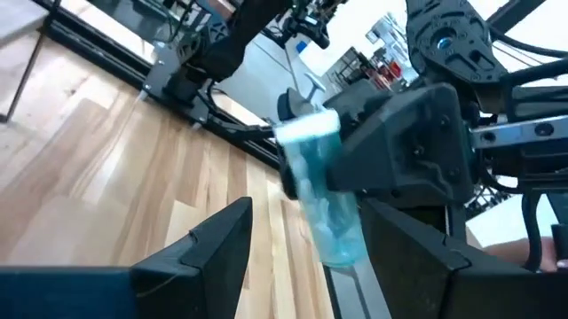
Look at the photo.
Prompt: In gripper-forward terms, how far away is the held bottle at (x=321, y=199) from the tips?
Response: Looks like 1.1 cm.

